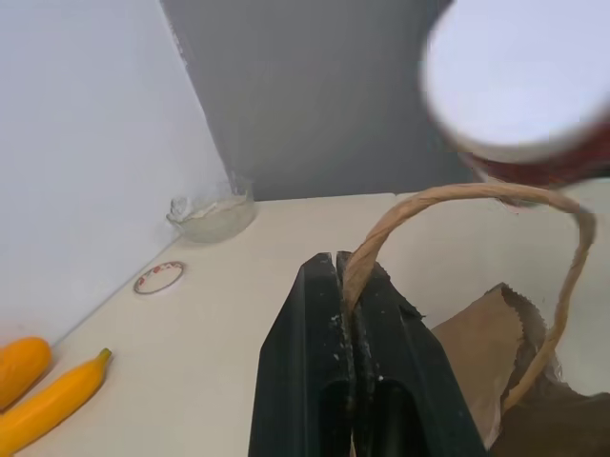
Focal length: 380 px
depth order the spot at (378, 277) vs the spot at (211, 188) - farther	The spot at (211, 188)
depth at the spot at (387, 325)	0.065 m
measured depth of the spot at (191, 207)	0.784 m
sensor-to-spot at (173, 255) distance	0.704 m
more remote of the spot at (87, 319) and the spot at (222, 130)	The spot at (222, 130)
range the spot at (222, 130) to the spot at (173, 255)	0.297 m
